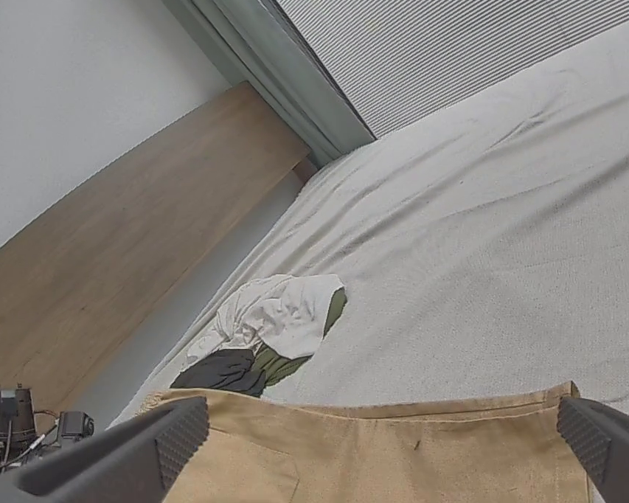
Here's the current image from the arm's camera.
What's the z-distance of the surface at <485, 298> from the camera? -> The depth is 372 mm.
I'd like to know which is nearer the camera: the surface at <49, 69> or the surface at <552, 436>. -> That would be the surface at <552, 436>.
I want to know how far the surface at <419, 433> is from the surface at <445, 478>. -> roughly 49 mm
What is the depth value of the surface at <445, 478>? -> 253 mm from the camera.
The surface at <113, 82> farther than the surface at <622, 197> by? -> 857 mm farther.
